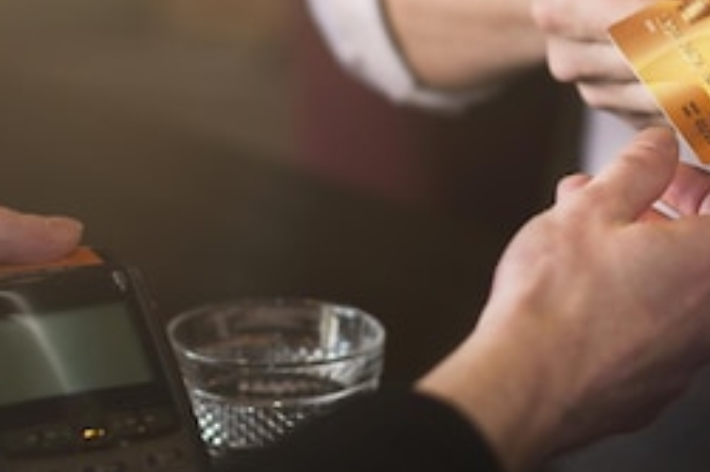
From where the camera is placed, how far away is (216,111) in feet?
14.2

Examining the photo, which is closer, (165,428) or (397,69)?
(165,428)

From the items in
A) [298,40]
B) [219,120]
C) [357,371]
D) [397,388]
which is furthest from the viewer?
[219,120]

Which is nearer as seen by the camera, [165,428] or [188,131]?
[165,428]

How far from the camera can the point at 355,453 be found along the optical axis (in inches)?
30.8

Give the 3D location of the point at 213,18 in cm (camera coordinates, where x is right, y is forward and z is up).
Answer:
(-30, 483, 47)

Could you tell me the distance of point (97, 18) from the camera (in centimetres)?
483

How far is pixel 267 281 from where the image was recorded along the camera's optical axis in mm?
1423

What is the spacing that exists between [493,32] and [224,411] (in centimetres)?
51

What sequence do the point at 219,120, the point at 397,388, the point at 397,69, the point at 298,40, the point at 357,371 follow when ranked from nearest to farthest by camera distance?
1. the point at 397,388
2. the point at 357,371
3. the point at 397,69
4. the point at 298,40
5. the point at 219,120

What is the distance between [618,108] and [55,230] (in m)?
0.34

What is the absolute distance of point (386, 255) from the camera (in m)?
1.51

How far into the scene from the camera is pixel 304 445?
31.2 inches

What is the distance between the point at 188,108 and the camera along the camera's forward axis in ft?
14.2

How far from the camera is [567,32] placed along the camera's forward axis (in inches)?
46.8

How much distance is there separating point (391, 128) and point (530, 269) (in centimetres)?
156

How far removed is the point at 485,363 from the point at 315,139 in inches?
68.0

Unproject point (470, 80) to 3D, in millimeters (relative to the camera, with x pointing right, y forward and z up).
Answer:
(81, 1565, 109)

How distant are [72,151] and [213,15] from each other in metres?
3.15

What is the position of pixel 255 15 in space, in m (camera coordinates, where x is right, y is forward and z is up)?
(-0.21, 4.79, 0.47)

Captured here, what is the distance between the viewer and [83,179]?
1.64 meters

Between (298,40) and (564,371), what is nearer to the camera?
(564,371)

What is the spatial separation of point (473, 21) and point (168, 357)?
22.5 inches
